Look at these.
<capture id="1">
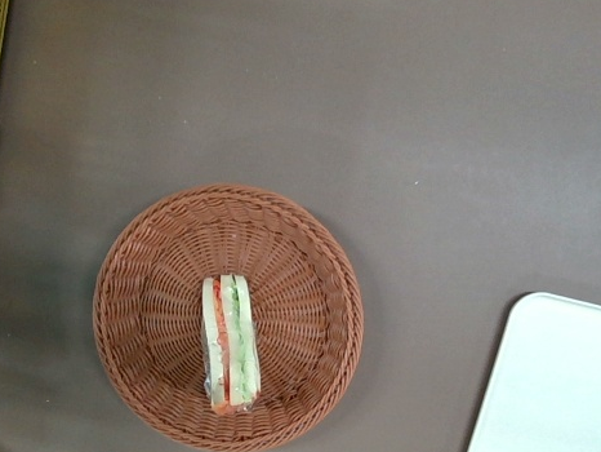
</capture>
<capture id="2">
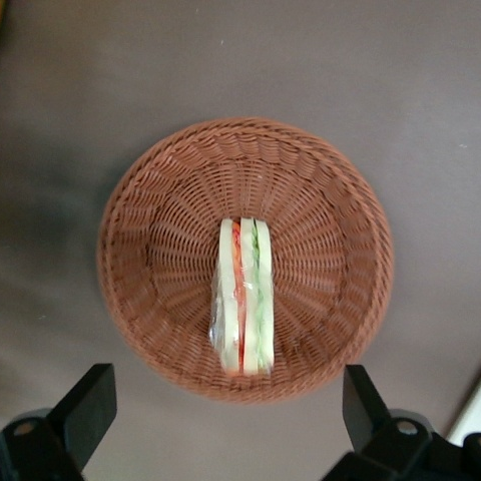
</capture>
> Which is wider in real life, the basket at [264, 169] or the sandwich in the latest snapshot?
the basket
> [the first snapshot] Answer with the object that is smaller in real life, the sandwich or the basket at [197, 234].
the sandwich
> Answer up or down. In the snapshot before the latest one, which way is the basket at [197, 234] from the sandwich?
up
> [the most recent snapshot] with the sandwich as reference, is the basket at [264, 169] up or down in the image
up
